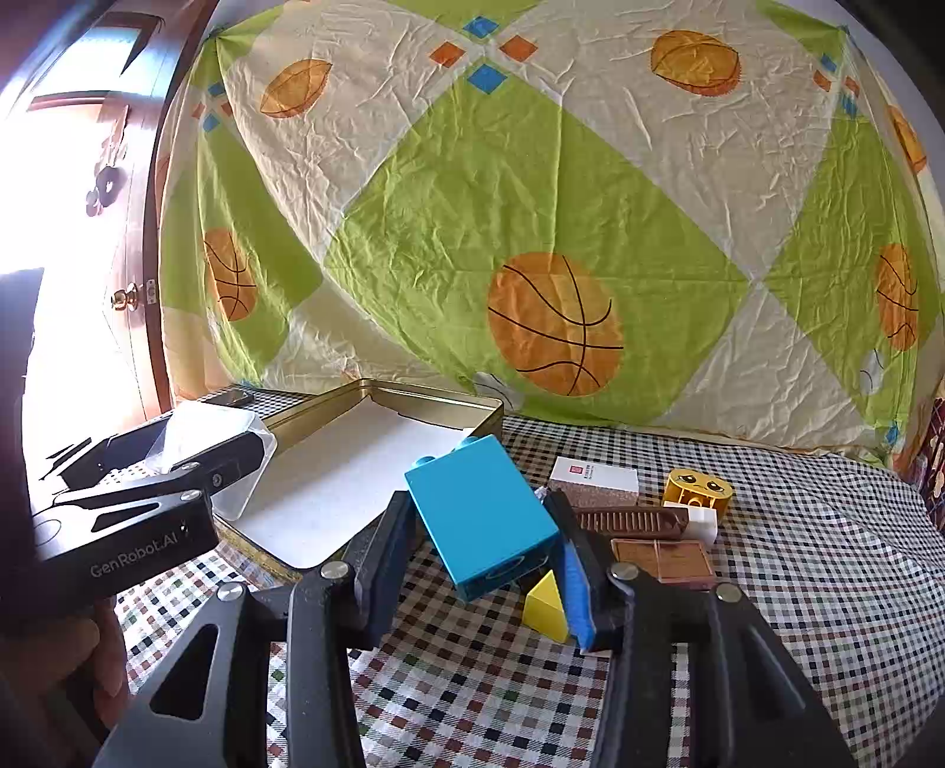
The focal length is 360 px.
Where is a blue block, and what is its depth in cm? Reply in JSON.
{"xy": [490, 529], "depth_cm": 9.3}
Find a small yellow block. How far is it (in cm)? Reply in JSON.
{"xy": [543, 614], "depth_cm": 17.0}
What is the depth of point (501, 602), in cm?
19.9
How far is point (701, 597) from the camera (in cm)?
6.6
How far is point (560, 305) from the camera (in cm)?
38.0
